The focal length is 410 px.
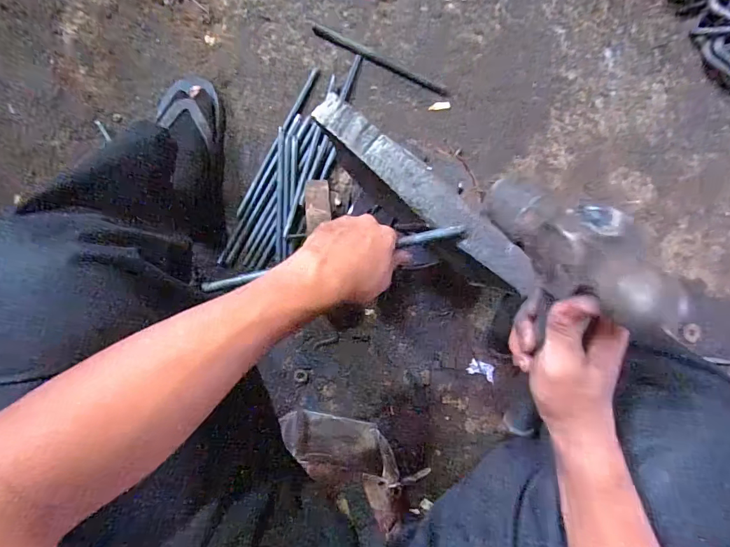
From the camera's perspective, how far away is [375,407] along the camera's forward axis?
0.81m

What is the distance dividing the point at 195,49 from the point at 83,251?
0.41 metres

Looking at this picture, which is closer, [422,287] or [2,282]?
[2,282]

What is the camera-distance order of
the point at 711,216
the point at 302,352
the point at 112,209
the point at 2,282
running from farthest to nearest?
the point at 711,216 → the point at 302,352 → the point at 112,209 → the point at 2,282

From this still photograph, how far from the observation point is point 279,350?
2.527 ft

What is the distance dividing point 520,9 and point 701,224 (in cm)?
60.0

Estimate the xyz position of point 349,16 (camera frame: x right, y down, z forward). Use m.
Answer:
(-0.030, -0.485, 0.775)

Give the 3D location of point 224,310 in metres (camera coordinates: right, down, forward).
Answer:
(-0.100, 0.027, 0.291)

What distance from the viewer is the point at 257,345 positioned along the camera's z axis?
0.29 m

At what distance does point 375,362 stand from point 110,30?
770 millimetres

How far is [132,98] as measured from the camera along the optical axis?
0.73 meters

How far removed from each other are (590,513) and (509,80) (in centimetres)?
79.0

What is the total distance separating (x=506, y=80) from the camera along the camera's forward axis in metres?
0.82

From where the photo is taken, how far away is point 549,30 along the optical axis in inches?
32.98

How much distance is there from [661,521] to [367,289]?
0.88 metres

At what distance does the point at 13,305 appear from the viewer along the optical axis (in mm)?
545

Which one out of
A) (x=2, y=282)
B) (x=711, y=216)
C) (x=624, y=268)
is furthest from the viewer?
(x=711, y=216)

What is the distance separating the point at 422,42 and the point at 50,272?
74.6 centimetres

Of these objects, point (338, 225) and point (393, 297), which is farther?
point (393, 297)

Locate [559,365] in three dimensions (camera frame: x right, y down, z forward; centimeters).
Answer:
(12.1, 5.7, 25.4)

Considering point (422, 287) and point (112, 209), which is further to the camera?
point (422, 287)

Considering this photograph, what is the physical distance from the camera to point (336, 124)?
43.0cm

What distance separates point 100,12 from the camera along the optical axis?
71.5 centimetres
